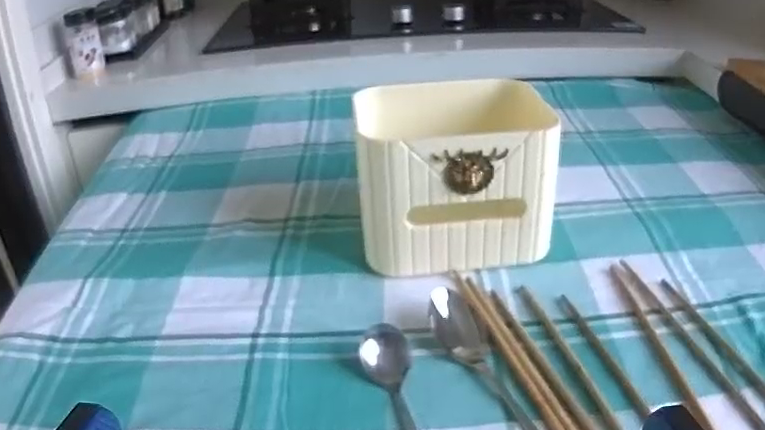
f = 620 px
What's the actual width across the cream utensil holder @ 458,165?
approx. 6.1 inches
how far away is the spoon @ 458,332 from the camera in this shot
approx. 17.0 inches
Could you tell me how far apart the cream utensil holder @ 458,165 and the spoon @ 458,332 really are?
approx. 4.9 inches
